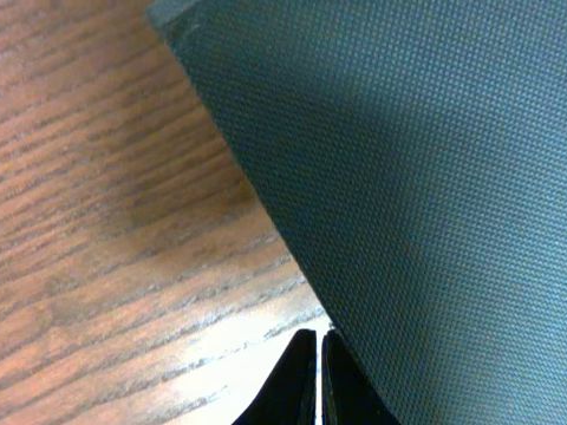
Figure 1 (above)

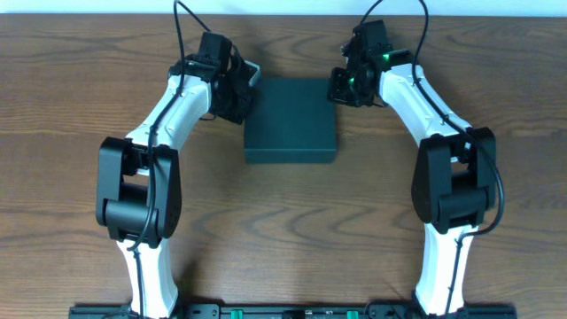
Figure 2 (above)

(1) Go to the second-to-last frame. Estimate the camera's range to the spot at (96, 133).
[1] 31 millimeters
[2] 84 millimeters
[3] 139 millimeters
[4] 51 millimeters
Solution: 3
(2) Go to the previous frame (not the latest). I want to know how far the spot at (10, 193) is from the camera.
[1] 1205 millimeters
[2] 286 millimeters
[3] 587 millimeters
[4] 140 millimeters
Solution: 4
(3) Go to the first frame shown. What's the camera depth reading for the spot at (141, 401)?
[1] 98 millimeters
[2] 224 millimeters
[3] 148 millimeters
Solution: 3
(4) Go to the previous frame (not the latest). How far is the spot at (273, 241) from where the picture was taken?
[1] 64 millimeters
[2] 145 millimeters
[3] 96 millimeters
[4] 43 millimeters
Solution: 2
